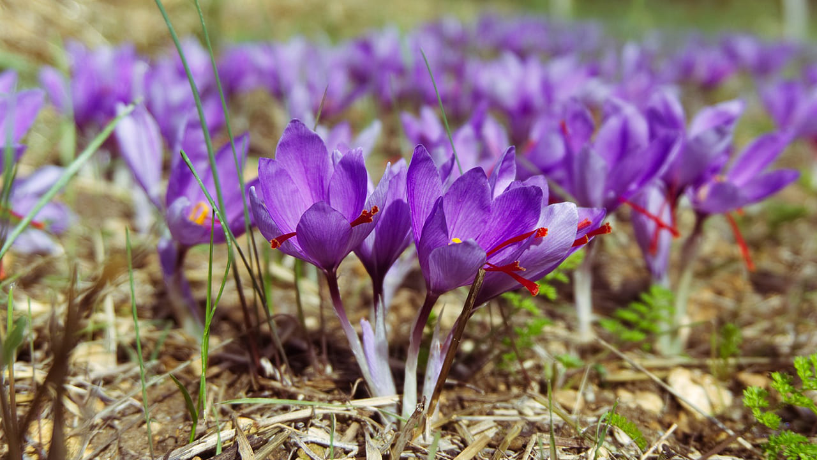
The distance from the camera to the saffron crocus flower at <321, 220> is 22.2 centimeters.
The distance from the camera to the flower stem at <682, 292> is 34.1 centimeters.
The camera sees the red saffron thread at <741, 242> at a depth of 31.7 centimeters.
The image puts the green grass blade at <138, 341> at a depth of 24.2 centimeters.
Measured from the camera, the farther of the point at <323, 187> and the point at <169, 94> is the point at <169, 94>.
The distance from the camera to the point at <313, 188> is 23.6 centimeters.
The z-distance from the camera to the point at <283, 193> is 23.1 centimeters.
